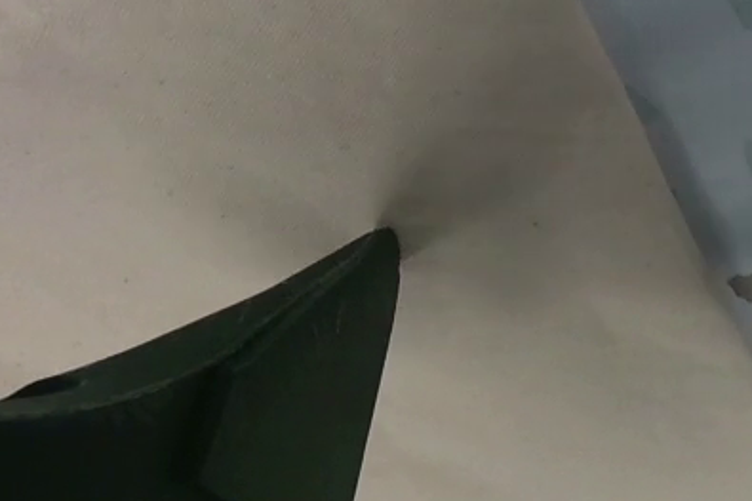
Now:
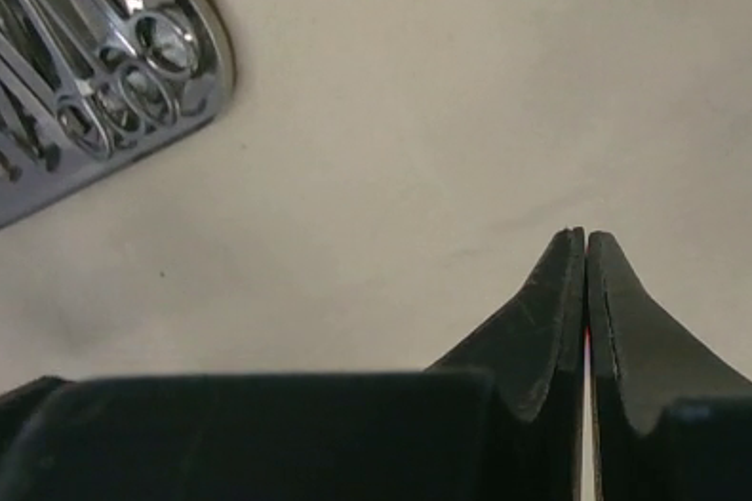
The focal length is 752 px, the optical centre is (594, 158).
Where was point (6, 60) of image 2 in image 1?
out of view
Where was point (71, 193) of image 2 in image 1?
out of view
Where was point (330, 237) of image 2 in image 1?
out of view
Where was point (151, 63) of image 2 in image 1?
out of view
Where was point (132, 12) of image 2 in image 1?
out of view
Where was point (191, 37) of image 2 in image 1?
out of view
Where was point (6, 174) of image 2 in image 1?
out of view
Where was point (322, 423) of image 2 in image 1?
on the gripper
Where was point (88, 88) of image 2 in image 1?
out of view
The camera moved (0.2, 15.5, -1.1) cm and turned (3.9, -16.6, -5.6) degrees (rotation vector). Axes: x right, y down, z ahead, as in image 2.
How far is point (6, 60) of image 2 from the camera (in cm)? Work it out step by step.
Match in image 1: out of view, so can't triangulate
Depth by eye: about 30.7 cm
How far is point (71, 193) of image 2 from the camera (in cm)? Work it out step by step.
Match in image 1: out of view, so can't triangulate
Depth by eye: about 33.6 cm
